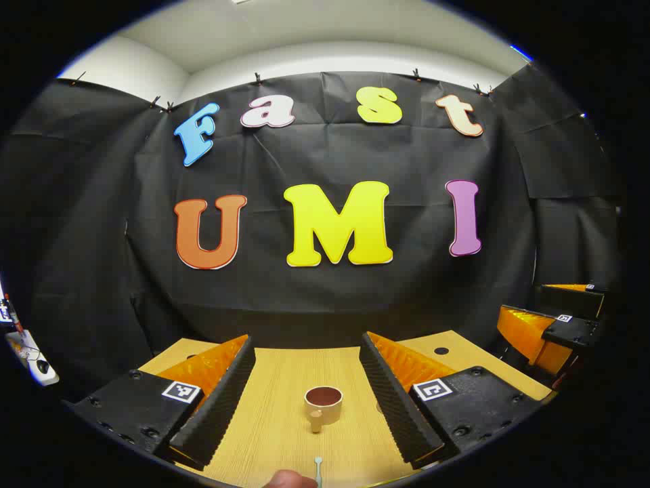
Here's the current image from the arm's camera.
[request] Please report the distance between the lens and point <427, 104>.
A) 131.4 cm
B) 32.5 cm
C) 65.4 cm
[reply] C
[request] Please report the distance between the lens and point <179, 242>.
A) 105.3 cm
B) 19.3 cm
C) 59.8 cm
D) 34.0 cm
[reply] C
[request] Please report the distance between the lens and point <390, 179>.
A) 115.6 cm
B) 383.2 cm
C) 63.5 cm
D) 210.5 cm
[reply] C
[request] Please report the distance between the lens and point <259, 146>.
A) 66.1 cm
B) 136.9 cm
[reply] A
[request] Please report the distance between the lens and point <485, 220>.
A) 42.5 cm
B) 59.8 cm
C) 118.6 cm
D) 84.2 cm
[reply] B
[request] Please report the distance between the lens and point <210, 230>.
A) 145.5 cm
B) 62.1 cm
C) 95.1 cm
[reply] B
